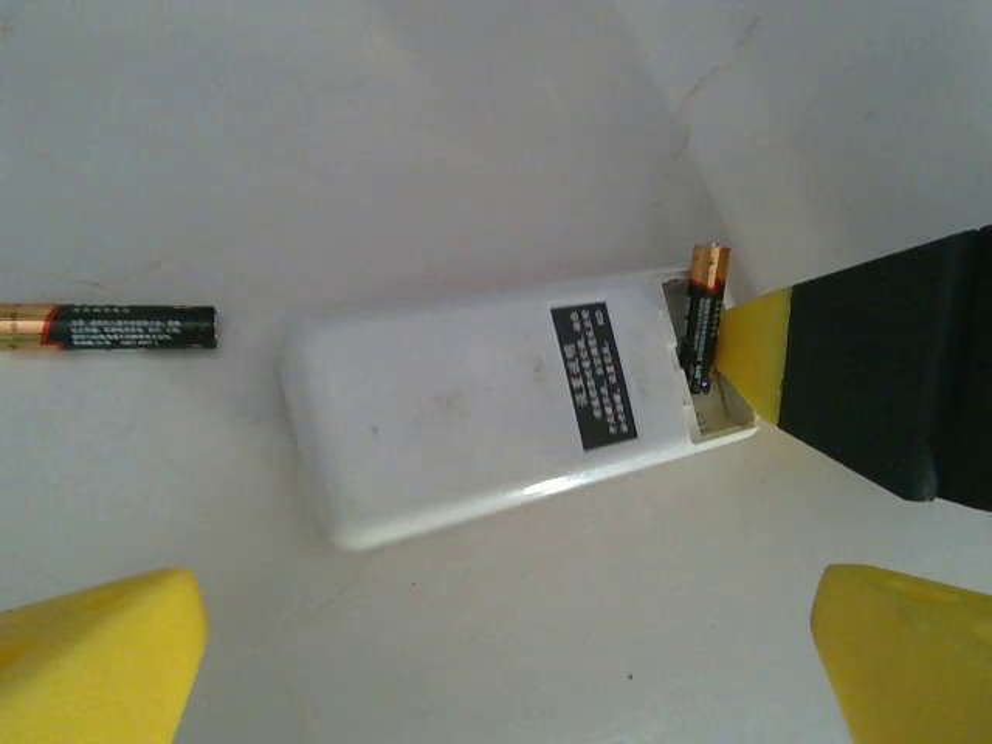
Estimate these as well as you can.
Q1. Reading across the image the way English is read, which one comes later, the batteries or the remote control?
A1. the remote control

Q2. After rotating the photo 90 degrees counterclockwise, is the batteries lower or higher than the remote control?
A2. lower

